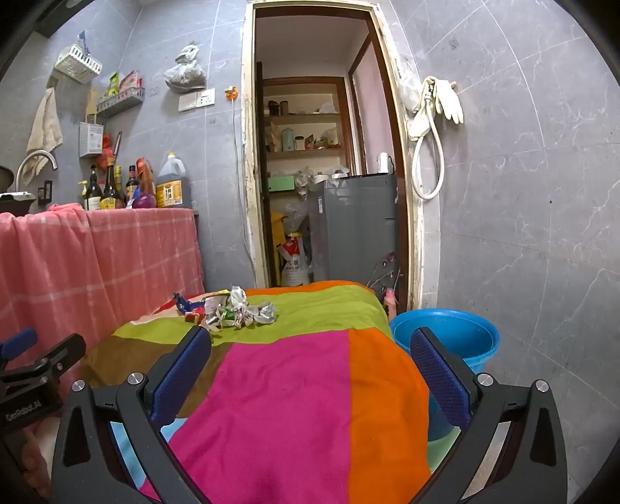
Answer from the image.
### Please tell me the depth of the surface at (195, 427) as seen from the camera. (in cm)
Around 17.3 cm.

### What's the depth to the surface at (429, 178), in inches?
Around 37.5 in.

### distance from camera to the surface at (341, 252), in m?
Approximately 1.371 m.

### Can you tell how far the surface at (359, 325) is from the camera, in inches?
It's 13.2 in away.

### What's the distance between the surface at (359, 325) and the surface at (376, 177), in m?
I get 1.195 m.

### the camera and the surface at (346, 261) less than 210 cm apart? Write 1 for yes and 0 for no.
1

